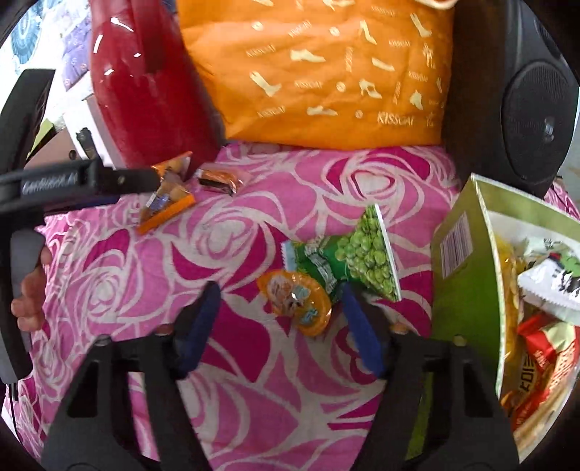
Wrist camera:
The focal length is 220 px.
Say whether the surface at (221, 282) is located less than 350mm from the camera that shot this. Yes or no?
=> yes
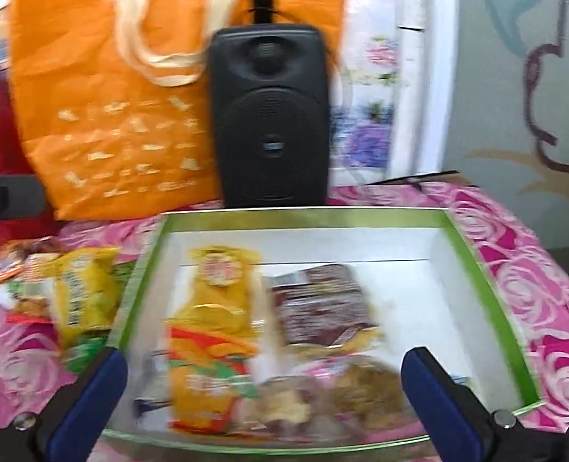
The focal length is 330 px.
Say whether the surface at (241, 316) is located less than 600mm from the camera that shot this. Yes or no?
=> yes
